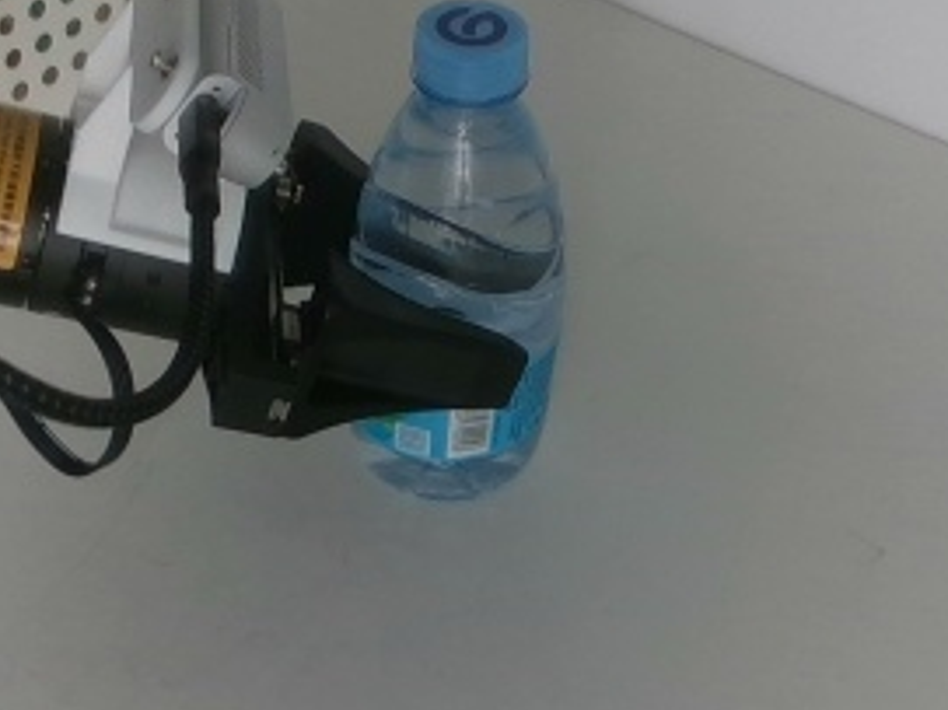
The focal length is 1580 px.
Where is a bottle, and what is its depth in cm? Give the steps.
Pixel: (460, 225)
Endpoints: (351, 250), (561, 250)
Apparent size = 561 − 351 = 210 px
True size ≈ 6.0 cm
Depth = focal length × true size ÷ apparent size = 1580 × 6.0 ÷ 210 = 45.1 cm
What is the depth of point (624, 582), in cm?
50.9
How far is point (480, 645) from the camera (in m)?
0.492
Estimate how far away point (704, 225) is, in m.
0.635
